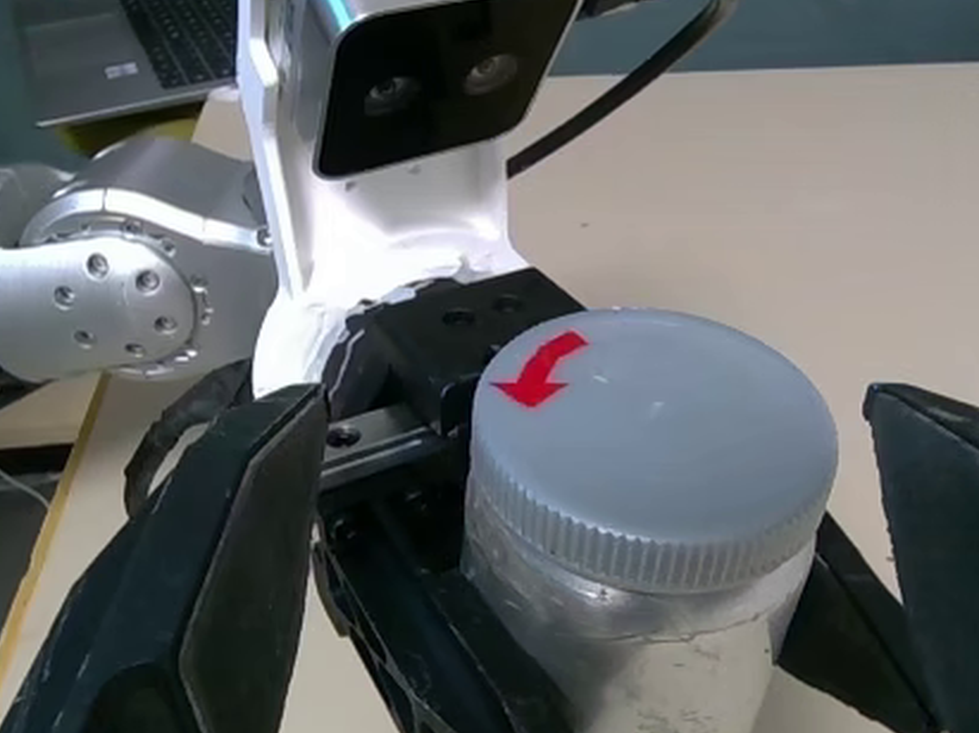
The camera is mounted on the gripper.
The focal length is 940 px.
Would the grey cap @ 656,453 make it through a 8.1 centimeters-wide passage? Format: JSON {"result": true}
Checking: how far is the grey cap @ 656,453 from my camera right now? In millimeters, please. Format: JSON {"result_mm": 122}
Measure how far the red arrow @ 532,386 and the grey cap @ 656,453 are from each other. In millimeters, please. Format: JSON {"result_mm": 21}
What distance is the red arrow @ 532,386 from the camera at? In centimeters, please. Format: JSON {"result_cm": 13.2}
